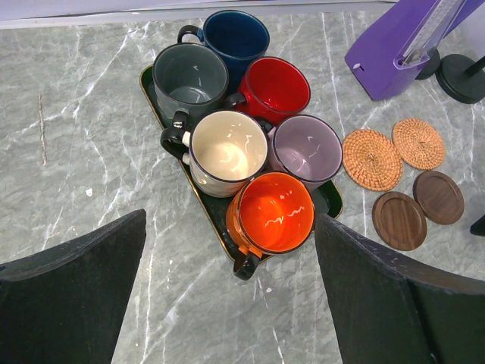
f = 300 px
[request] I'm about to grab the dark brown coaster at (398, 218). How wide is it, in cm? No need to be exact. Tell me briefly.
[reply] Edge to edge, the dark brown coaster at (398, 218) spans 9cm.
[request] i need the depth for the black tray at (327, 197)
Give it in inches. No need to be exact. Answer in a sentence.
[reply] In this image, the depth of the black tray at (327, 197) is roughly 17in.
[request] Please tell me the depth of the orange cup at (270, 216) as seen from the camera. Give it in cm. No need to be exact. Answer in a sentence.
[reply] The orange cup at (270, 216) has a depth from the camera of 39cm.
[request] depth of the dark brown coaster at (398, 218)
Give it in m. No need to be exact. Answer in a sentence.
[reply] The distance between the lens and the dark brown coaster at (398, 218) is 0.44m.
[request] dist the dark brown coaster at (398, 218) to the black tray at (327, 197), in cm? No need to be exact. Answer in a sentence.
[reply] The actual distance between the dark brown coaster at (398, 218) and the black tray at (327, 197) is close to 12cm.
